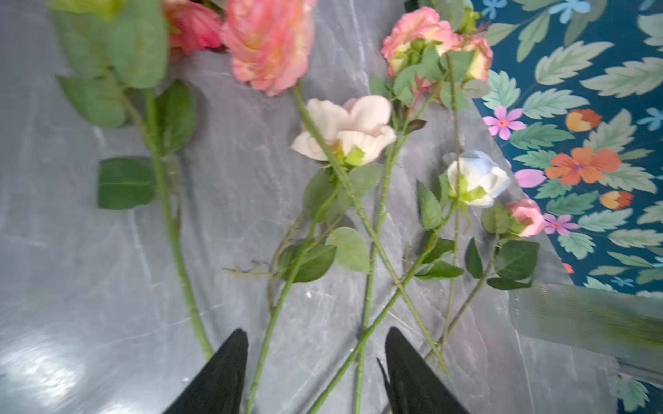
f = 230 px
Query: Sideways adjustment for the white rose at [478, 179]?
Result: Right by 0.188 metres.
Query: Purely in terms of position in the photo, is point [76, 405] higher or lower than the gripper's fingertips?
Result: Lower.
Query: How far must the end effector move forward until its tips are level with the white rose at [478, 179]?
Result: 0.198 metres.
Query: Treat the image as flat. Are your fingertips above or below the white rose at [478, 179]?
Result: Below.
